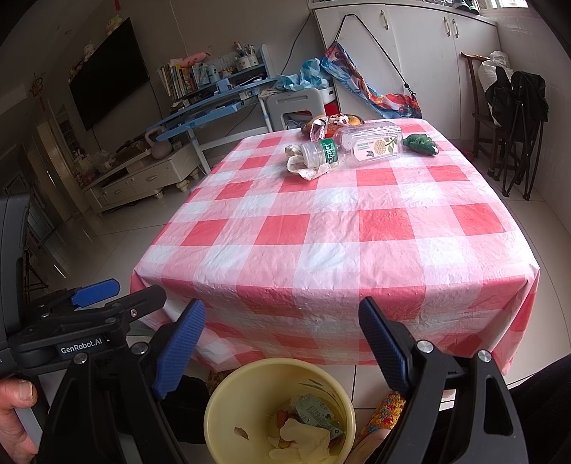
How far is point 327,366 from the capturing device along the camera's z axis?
0.496 meters

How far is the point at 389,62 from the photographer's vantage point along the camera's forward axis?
0.908m

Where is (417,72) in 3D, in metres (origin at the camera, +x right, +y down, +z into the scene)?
(0.751, -0.918, 0.900)

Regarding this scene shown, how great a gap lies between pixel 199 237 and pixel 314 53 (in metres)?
1.478

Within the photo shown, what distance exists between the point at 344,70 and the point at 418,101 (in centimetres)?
47.6

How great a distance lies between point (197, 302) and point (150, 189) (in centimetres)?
194.6

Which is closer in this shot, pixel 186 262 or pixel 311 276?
pixel 311 276

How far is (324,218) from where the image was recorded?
258 mm

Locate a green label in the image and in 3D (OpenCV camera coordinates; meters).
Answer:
[329, 151], at (0.065, -0.119, 0.321)

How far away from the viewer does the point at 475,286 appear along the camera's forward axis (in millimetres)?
139

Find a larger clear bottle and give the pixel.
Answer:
[371,143]

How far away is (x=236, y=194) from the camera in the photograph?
14.26 inches

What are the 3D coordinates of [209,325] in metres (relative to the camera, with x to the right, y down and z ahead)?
(-0.119, 0.145, 0.323)

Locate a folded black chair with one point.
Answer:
(520, 119)

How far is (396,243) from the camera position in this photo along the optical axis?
7.85 inches

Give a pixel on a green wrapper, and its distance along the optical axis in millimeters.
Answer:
(316,411), 376 millimeters

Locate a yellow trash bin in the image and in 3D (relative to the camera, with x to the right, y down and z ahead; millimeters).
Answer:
(222, 394), at (-97, 252, 281)

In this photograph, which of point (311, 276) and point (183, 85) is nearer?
point (311, 276)

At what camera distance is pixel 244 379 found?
1.010 ft

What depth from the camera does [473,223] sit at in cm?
18.3

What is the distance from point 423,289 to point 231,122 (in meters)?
1.736

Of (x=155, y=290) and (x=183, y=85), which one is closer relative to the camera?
(x=155, y=290)

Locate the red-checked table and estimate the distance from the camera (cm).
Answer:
(338,230), 23.6 cm
